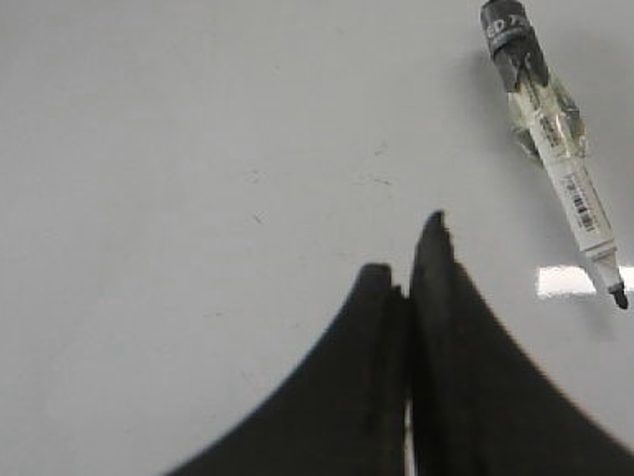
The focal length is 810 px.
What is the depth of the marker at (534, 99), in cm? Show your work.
Actual span: about 11.4 cm
Endpoints: (484, 5), (615, 252)
Apparent span = sqrt((615 - 484)^2 + (252 - 5)^2) = 280 px
Depth = focal length * actual span / apparent span = 810 * 11.4 / 280 = 33.0 cm
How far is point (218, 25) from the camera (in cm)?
38.1
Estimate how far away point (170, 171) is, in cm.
36.4
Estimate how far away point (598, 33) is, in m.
0.366
